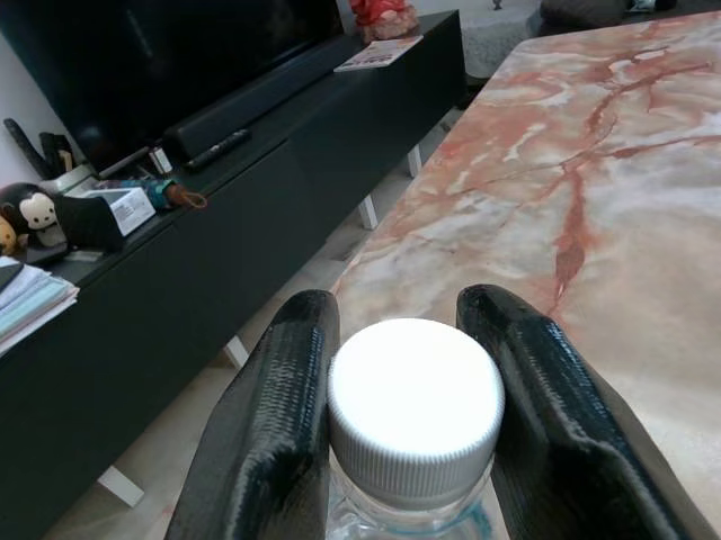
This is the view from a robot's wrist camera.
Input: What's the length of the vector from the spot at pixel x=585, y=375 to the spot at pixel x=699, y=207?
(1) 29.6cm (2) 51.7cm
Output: (1) 29.6cm
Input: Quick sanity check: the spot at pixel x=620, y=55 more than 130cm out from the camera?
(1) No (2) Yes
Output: (1) No
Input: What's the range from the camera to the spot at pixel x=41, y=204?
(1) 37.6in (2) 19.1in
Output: (1) 37.6in
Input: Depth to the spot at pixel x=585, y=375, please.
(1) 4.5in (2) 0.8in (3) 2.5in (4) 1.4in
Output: (3) 2.5in
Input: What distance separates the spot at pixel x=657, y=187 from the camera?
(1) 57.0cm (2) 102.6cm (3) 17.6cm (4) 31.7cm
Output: (4) 31.7cm
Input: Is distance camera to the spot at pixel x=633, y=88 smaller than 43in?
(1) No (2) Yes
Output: (2) Yes
